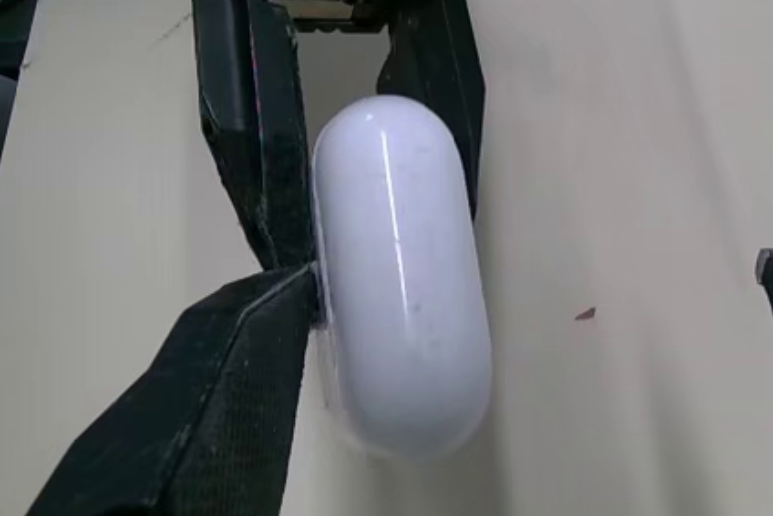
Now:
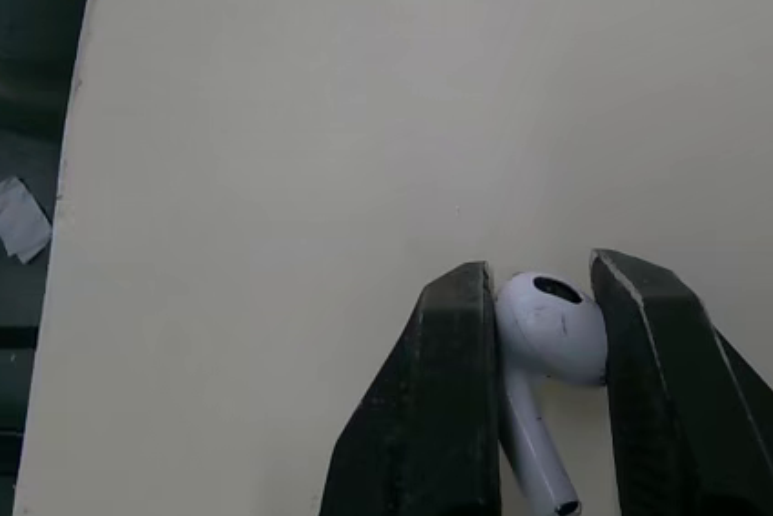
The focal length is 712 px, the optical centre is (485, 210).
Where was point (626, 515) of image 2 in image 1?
on the gripper
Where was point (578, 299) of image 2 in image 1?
on the gripper
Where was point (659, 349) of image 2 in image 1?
on the gripper
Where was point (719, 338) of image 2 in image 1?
on the gripper
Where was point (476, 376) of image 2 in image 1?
on the gripper
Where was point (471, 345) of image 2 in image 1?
on the gripper
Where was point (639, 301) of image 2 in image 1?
on the gripper
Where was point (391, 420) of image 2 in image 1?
on the gripper
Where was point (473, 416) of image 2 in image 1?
on the gripper
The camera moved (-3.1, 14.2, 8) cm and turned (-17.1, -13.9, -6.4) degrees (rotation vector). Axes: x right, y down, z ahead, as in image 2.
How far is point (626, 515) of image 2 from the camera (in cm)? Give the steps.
In image 1: it moves with the camera, so can't triangulate
Depth ≈ 8.0 cm
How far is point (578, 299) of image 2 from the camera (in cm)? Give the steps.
In image 1: it moves with the camera, so can't triangulate
Depth ≈ 9.0 cm
